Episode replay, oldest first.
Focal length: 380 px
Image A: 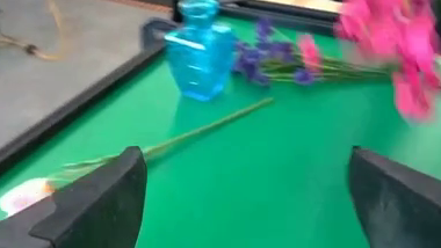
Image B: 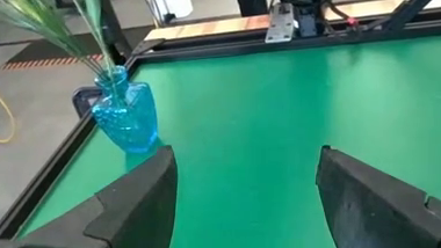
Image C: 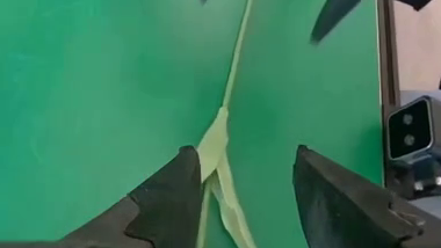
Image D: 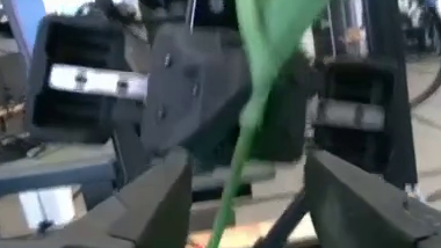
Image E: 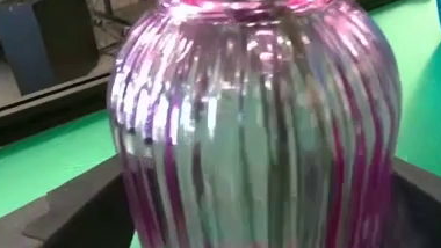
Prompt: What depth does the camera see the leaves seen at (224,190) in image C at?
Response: Approximately 26.6 centimetres.

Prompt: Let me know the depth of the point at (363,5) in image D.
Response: Approximately 45.8 centimetres.

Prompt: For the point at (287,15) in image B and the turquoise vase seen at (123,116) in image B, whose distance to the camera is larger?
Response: The point at (287,15) in image B.

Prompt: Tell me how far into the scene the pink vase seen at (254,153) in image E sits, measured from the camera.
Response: Approximately 7.0 centimetres.

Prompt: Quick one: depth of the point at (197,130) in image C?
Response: Approximately 27.9 centimetres.

